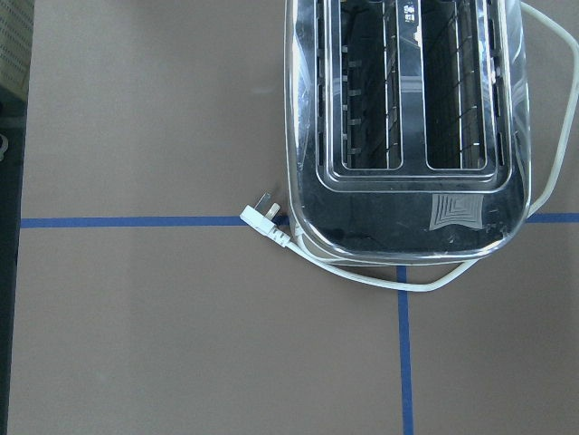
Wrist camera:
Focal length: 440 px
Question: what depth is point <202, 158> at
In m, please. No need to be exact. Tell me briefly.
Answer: Point <202, 158> sits 0.46 m from the camera.

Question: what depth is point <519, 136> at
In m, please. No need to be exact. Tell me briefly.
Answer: Point <519, 136> sits 0.28 m from the camera.

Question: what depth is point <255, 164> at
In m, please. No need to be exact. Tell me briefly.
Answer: Point <255, 164> sits 0.46 m from the camera.

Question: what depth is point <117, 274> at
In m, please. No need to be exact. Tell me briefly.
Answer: Point <117, 274> sits 0.44 m from the camera.

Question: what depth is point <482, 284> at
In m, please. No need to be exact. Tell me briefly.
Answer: Point <482, 284> sits 0.45 m from the camera.

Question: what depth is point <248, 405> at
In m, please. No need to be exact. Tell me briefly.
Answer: Point <248, 405> sits 0.42 m from the camera.

